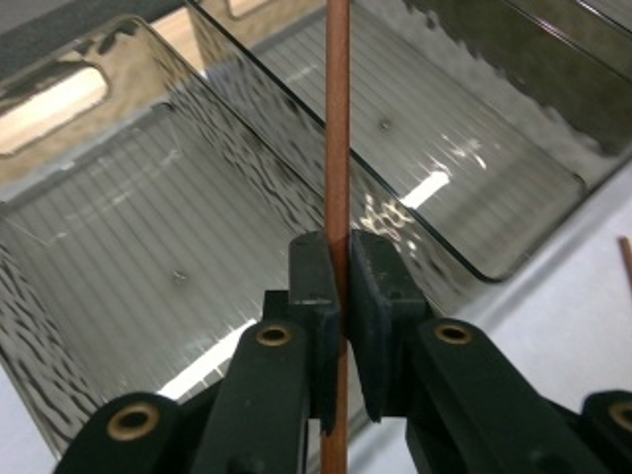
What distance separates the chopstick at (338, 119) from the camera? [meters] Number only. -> 0.093
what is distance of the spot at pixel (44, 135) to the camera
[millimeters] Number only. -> 276
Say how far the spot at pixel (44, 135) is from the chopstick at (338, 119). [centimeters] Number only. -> 26.4
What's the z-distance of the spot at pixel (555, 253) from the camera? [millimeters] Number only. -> 282
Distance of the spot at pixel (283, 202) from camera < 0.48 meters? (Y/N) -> Y
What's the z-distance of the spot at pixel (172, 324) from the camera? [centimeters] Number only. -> 25.3
